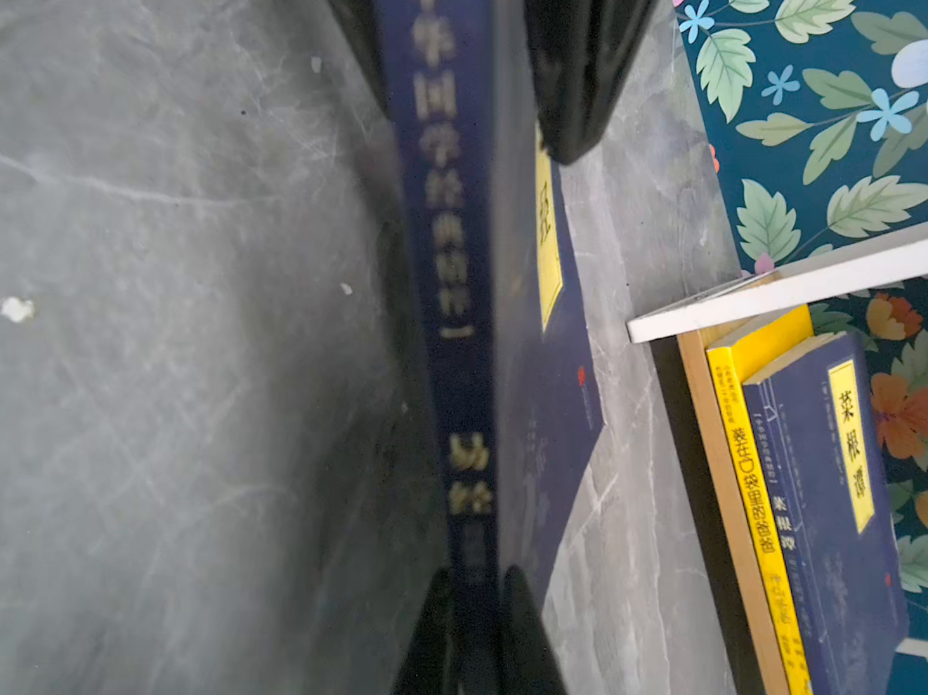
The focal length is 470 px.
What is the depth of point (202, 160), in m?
0.12
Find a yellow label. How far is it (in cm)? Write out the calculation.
Position in the image: (839, 375)
Opposite edges: (840, 364), (867, 523)
Apparent span = √((867 − 840)² + (523 − 364)²) = 161 px
Physical span ≈ 9.0 cm
Distance from the camera = focal length × physical span ÷ apparent span = 470 × 9.0 ÷ 161 = 26.3 cm
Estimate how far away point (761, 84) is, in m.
0.44
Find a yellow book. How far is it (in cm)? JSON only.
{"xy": [735, 358], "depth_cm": 23.1}
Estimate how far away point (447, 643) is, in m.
0.07
